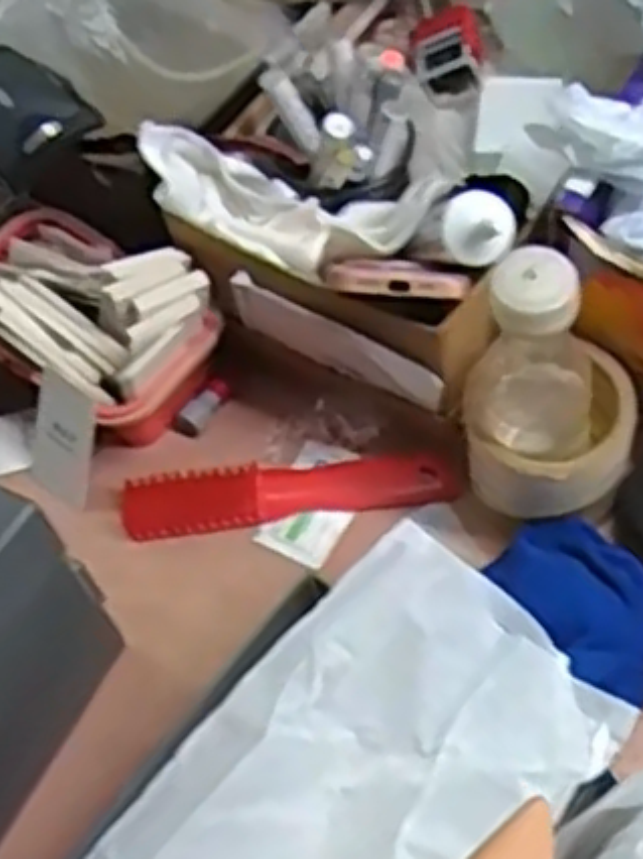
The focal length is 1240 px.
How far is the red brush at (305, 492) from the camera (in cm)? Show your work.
Edge pixels: (120, 511), (454, 473)
Real span across the view ~ 19.5 cm
Apparent span = sqrt((454 - 120)**2 + (511 - 473)**2) = 336 px
Depth = focal length * real span / apparent span = 1240 * 19.5 / 336 = 72.0 cm
